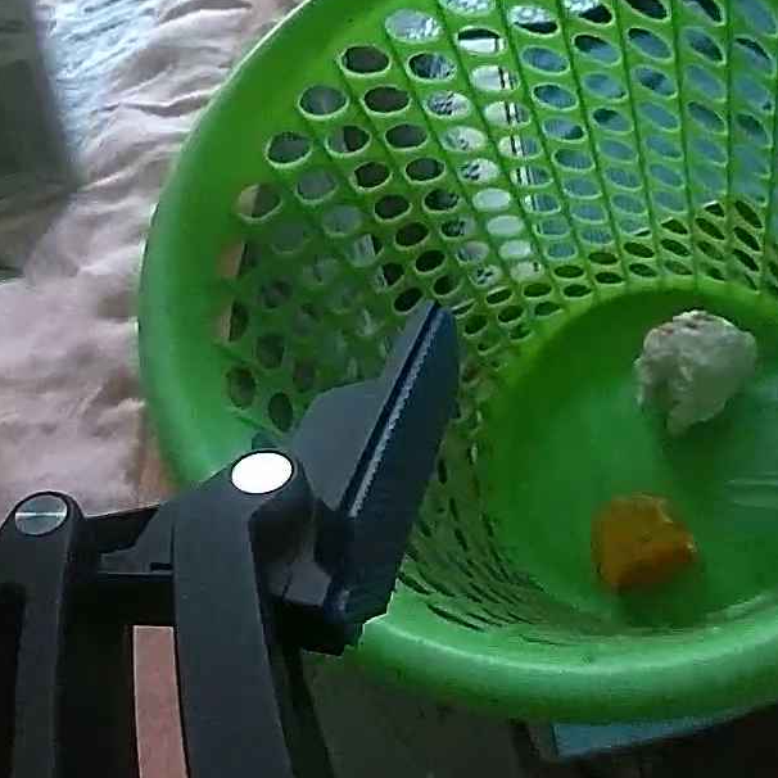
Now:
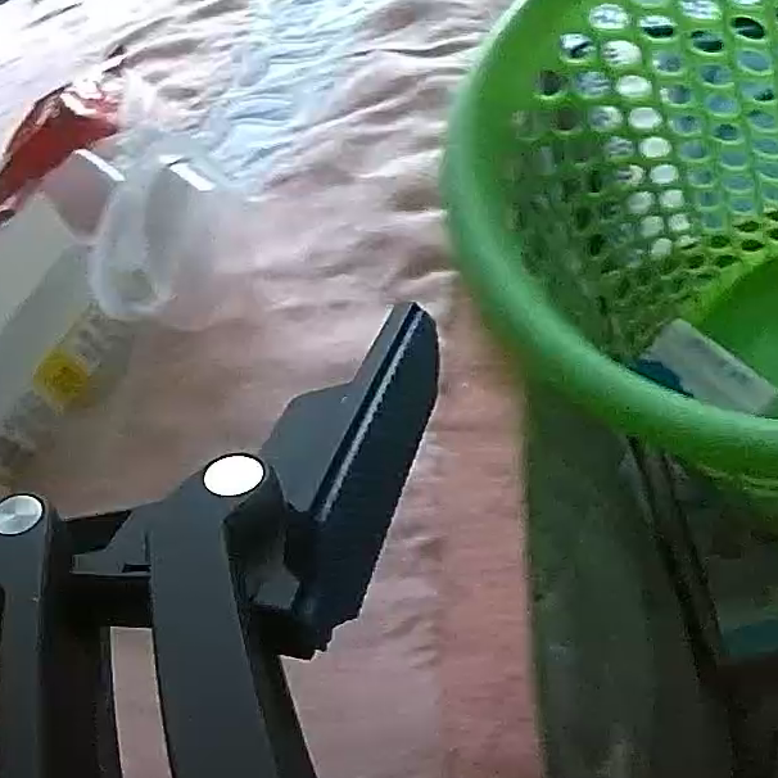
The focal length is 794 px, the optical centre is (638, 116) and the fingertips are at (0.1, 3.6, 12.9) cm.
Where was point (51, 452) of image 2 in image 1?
out of view
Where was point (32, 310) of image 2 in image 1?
out of view
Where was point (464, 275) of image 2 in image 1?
[151, 408]
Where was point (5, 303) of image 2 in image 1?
out of view
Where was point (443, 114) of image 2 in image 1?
[157, 197]
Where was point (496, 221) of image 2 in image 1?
[189, 338]
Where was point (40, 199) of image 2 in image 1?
out of view
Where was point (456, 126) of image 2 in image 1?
[161, 214]
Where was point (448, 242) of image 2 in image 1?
[138, 366]
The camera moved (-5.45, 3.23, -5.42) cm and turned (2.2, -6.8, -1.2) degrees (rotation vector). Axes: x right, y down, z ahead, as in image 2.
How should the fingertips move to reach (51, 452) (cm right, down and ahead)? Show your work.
In image 1: out of view, so can't triangulate
Depth by eye ≈ 20.9 cm
Right of the camera ≈ -21.3 cm
Down from the camera ≈ 12.2 cm
Offset = (right, down, depth) - fingertips = (-21.3, 12.2, 20.9) - (0.1, 3.6, 12.9) = (-21.4, 8.6, 8.0) cm
Would closing now pinch that exact spot? no
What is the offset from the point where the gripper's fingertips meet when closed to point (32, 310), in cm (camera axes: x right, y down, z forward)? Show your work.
In image 1: out of view, so can't triangulate
Depth by eye ≈ 21.3 cm
Right of the camera ≈ -21.4 cm
Down from the camera ≈ 6.8 cm
Offset = (right, down, depth) - fingertips = (-21.4, 6.8, 21.3) - (0.1, 3.6, 12.9) = (-21.5, 3.2, 8.4) cm
Would closing now pinch that exact spot? no
